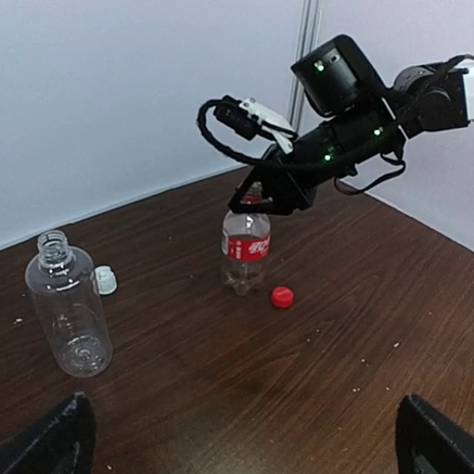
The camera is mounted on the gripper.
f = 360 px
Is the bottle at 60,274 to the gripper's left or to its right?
It's left for the bottle at 60,274.
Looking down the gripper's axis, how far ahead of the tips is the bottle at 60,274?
Approx. 0.186 meters.
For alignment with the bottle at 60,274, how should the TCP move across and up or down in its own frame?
To center the bottle at 60,274 on the tool axis, the gripper moves 0.163 meters to the left and 0.069 meters down.
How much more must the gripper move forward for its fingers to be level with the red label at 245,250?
About 0.338 meters along the axis.
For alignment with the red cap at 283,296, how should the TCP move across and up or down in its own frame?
Go 0.053 meters to the right and 0.197 meters down.
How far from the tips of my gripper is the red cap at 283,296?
Distance is 0.405 meters.
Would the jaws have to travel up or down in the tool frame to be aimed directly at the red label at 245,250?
It's down.
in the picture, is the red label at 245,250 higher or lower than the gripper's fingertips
In the picture, the red label at 245,250 appears higher than the gripper's fingertips.
